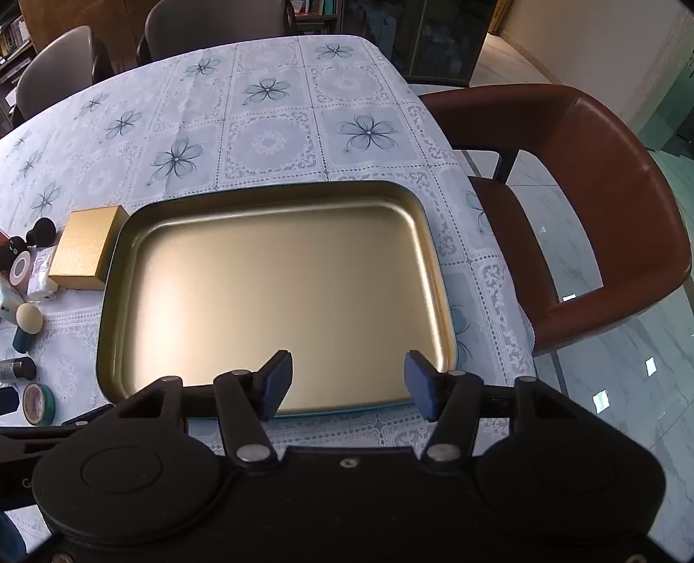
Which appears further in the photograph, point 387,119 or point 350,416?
point 387,119

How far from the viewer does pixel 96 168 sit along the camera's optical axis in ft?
1.149

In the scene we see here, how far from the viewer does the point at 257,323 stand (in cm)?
27.6

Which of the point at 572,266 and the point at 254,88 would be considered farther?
the point at 572,266

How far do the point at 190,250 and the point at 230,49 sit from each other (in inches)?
19.37

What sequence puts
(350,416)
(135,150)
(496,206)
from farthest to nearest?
(496,206) > (135,150) > (350,416)

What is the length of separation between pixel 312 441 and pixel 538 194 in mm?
1639

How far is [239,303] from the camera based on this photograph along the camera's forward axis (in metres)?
0.283

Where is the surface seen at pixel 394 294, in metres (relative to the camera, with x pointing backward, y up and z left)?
(-0.295, -0.011, -0.041)

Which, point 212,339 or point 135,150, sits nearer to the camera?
point 212,339

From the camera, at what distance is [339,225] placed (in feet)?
1.057

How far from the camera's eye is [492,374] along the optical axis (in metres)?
0.270

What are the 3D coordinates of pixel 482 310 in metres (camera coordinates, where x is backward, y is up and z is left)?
(-0.298, -0.027, -0.130)

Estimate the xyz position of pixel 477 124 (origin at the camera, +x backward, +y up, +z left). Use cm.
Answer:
(-62.9, 35.6, -28.8)

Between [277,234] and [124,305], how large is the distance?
17.6 cm

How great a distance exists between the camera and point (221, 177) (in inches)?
13.64

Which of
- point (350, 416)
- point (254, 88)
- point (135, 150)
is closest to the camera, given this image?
point (350, 416)

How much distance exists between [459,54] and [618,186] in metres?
1.698

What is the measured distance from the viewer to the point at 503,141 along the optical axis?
667mm

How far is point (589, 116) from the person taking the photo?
502mm

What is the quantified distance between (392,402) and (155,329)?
0.224m

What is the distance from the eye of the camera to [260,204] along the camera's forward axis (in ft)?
1.041

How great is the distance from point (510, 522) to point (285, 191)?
1.034ft
